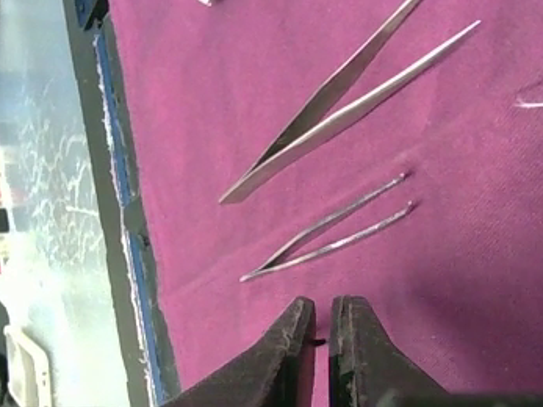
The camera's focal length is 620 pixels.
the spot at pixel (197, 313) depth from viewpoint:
11 inches
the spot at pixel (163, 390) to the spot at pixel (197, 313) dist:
3 inches
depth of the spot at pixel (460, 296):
6 inches
